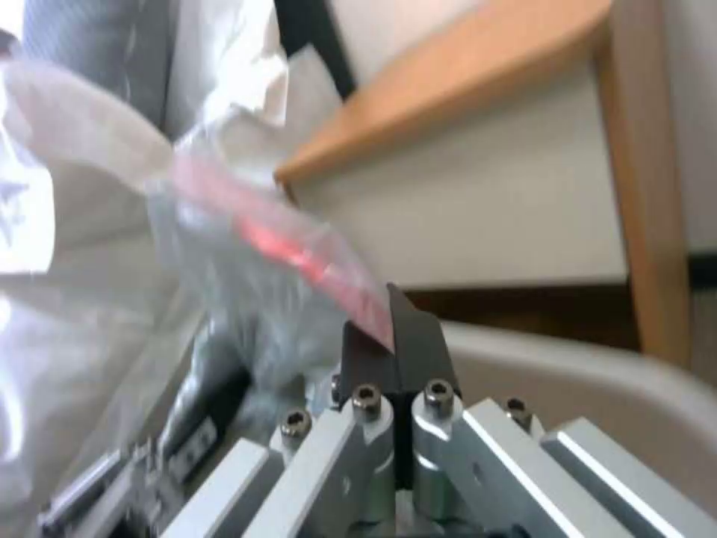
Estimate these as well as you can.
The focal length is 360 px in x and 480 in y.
[INFO] the surface at (144, 46) distance from viewpoint: 56.5 cm
[INFO] depth to the surface at (69, 251): 34.1 cm
[INFO] nearer of the surface at (149, 403) and the surface at (697, 135): The surface at (149, 403)
[INFO] distance from camera to the surface at (34, 232): 26.6 cm
[INFO] range to the surface at (318, 32): 71.5 cm
[INFO] measured distance the surface at (318, 32) to the surface at (442, 420): 73.7 cm
